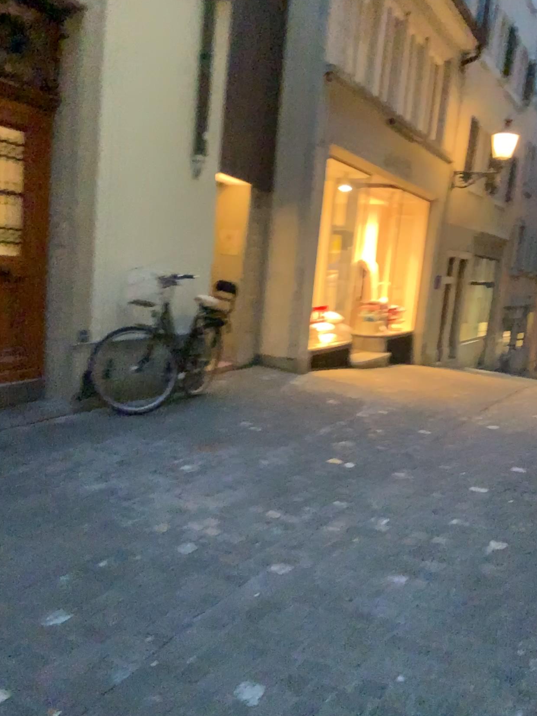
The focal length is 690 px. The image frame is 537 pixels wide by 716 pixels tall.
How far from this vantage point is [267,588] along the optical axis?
2.76 m

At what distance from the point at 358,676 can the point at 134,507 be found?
1.61m

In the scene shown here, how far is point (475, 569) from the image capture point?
3.08m

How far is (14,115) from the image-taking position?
15.8 ft

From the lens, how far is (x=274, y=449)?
4.84m

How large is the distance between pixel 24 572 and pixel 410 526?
6.21ft

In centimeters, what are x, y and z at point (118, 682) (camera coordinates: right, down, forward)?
(-46, 99, 210)

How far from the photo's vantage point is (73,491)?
3587mm

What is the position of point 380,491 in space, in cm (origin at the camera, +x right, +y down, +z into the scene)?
(68, 80, 413)

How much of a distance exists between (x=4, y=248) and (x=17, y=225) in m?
0.22

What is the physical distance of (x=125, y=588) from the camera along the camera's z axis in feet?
8.69

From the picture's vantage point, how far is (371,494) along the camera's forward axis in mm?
4052

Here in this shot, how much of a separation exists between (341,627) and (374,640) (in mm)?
130

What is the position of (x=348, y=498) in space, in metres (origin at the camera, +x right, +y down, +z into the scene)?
(0.46, 0.81, 3.96)

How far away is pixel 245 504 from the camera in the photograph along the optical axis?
3.70 meters

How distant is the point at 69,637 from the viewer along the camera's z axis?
230cm
